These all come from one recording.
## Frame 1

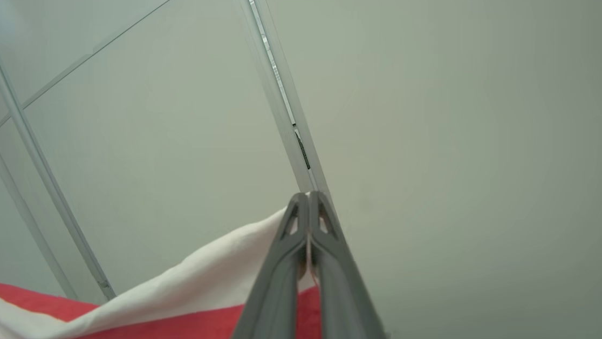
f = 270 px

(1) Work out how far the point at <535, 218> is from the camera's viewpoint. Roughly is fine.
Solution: 50cm.
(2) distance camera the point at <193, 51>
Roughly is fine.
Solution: 62cm.
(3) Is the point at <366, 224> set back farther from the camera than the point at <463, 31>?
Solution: Yes.
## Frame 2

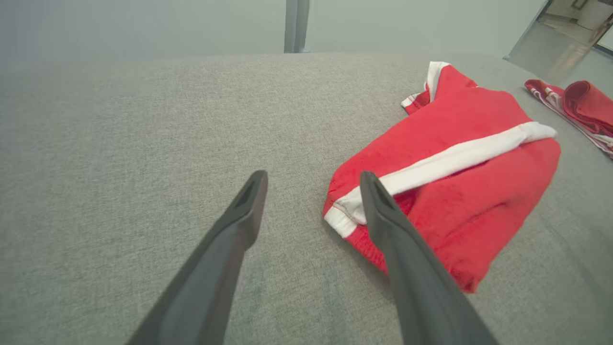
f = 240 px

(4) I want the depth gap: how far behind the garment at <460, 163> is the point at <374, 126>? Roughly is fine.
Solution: 9cm.
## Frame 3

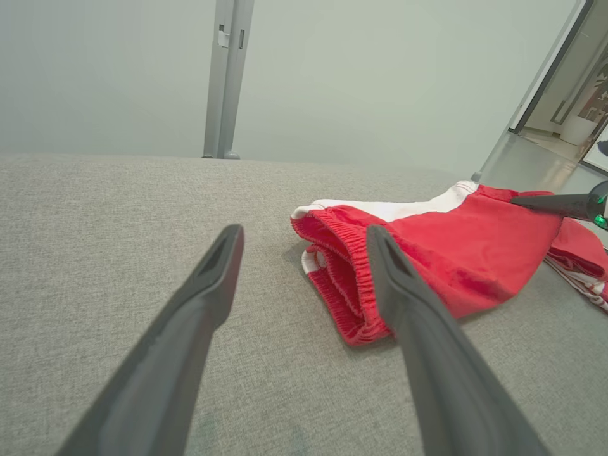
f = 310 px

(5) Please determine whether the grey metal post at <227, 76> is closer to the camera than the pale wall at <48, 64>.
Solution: No.
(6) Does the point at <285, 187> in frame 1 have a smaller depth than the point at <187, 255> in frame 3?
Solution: No.
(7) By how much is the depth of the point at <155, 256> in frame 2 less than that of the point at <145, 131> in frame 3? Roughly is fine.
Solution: 47cm.
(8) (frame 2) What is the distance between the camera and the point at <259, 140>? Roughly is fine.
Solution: 22cm.
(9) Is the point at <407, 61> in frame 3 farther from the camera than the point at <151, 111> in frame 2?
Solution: Yes.
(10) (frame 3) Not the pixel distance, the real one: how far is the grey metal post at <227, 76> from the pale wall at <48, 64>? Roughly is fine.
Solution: 31cm.
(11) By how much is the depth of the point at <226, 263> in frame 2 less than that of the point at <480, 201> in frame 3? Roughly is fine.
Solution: 31cm.
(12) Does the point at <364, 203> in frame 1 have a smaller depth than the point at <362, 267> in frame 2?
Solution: No.
